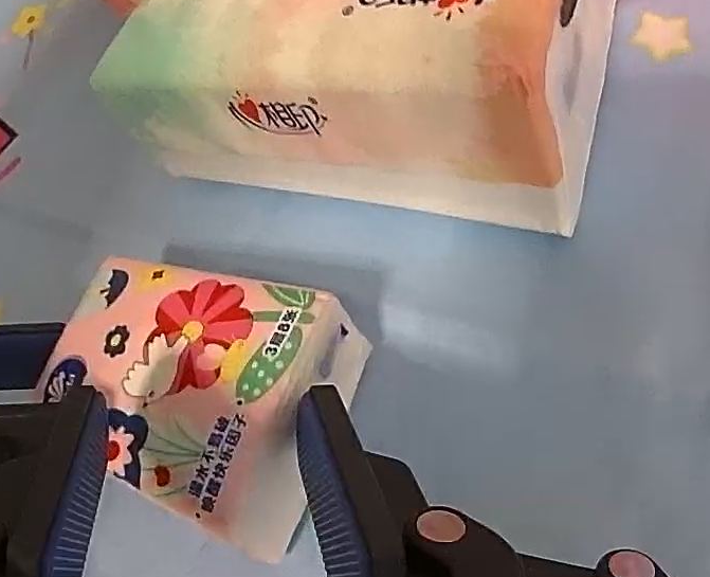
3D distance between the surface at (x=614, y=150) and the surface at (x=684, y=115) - 20 mm
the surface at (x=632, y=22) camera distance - 156 mm
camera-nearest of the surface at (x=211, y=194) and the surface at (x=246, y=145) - The surface at (x=246, y=145)
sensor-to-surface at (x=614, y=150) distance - 142 mm
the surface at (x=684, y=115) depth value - 137 mm
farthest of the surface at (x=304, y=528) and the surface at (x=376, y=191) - The surface at (x=376, y=191)
